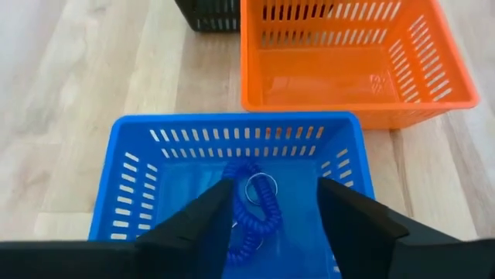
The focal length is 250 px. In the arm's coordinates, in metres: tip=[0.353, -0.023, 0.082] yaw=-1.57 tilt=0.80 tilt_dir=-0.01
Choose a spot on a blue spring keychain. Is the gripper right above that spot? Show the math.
Blue spring keychain: pixel (251, 209)
Going straight down, the gripper lands at: (262, 217)
Error right in the image: about -0.008 m
Error up in the image: about 0.007 m
Image right, in the arm's axes = (cos(yaw), sin(yaw)) = (cos(-1.57), sin(-1.57)) = (0.001, -1.000)
Image up, in the arm's axes = (-sin(yaw), cos(yaw)) = (1.000, 0.001)
Move = error right * image right + error up * image up = -0.008 * (0.001, -1.000) + 0.007 * (1.000, 0.001) = (0.007, 0.008) m
Goal = tip + move = (0.353, -0.023) + (0.007, 0.008) = (0.360, -0.015) m
Distance to move = sqrt(0.007^2 + 0.008^2) = 0.011 m
Lined up (within 0.02 m)? 0.011 < 0.02, so yes
